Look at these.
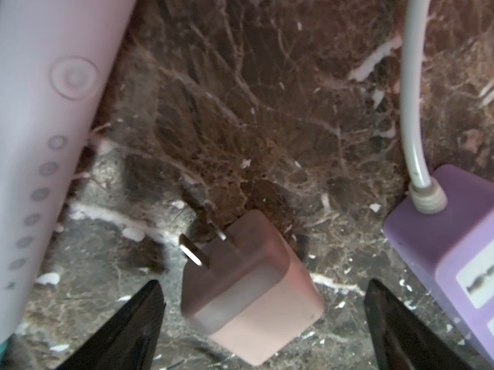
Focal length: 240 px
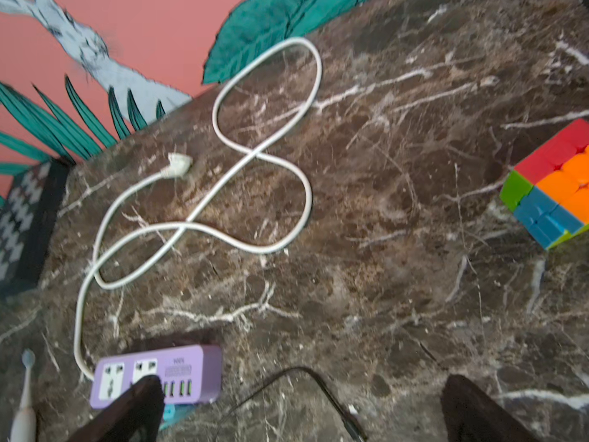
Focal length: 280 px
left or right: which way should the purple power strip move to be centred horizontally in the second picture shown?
right
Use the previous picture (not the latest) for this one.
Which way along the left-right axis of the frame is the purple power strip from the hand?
right
